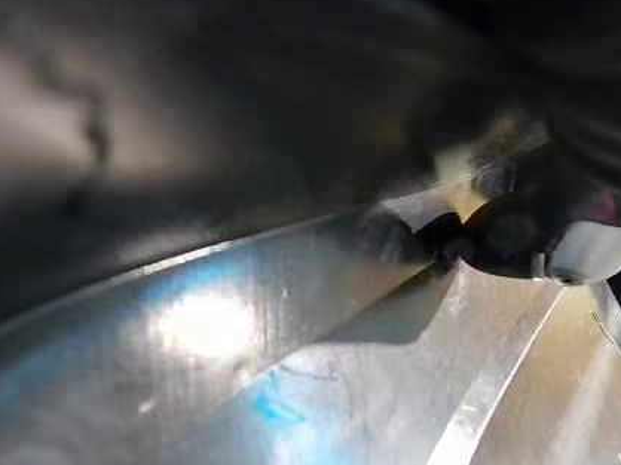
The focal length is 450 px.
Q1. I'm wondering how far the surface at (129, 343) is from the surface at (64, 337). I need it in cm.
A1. Roughly 1.0cm.

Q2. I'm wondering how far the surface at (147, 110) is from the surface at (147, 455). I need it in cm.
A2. Roughly 5.6cm.

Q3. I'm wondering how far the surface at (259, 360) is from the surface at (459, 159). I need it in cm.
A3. Roughly 7.0cm.

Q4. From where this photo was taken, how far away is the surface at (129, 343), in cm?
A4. Roughly 7.7cm.

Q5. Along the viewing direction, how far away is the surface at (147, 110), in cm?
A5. Roughly 6.3cm.

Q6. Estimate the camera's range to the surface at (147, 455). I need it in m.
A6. Roughly 0.073m.

